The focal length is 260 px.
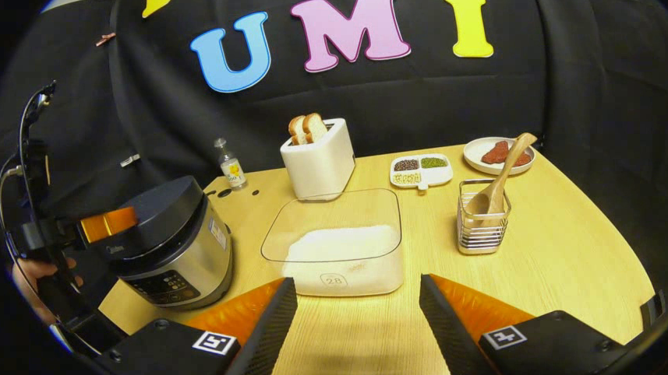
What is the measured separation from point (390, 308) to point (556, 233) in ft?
1.09

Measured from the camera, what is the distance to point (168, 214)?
1.003 feet

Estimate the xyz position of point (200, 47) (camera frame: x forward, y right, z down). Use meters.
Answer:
(0.670, -0.499, -0.553)

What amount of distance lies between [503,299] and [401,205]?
0.32 meters

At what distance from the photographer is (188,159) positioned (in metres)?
0.91

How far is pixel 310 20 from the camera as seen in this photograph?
62.9 centimetres

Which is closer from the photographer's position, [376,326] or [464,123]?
[376,326]

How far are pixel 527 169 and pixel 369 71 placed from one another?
1.921 feet

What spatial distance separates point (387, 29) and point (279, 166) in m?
0.70

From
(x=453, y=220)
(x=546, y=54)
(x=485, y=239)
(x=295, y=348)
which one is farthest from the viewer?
(x=546, y=54)

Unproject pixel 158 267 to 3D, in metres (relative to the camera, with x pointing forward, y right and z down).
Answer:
(0.280, -0.258, 0.136)

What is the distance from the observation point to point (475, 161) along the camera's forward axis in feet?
1.84

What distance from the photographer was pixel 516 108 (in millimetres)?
744

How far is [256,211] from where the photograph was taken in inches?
26.27

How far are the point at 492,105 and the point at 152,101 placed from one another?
1.32m

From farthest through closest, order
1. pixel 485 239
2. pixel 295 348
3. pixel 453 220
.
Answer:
1. pixel 453 220
2. pixel 485 239
3. pixel 295 348

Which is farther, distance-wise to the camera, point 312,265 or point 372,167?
point 372,167

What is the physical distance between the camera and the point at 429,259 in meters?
0.38

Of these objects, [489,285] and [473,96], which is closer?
[489,285]

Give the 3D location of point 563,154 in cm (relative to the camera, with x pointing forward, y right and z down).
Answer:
(69.4, 93.8, -13.4)

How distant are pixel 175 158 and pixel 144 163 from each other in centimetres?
18.1

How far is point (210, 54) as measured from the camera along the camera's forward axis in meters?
0.69

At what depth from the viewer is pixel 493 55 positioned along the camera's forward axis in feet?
2.11
